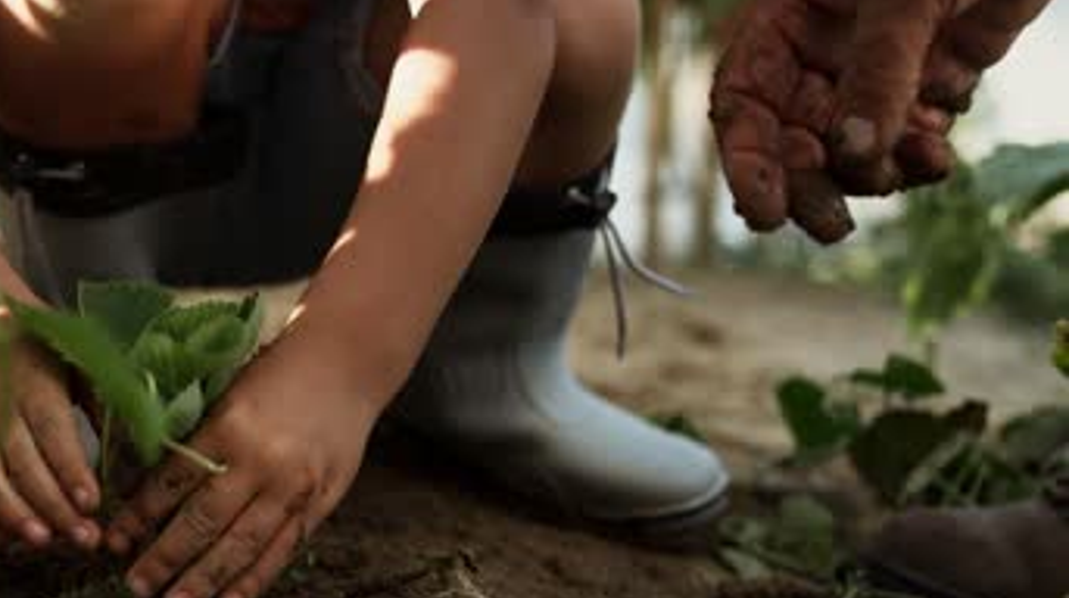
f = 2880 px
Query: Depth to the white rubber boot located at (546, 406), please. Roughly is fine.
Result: 1.5 m
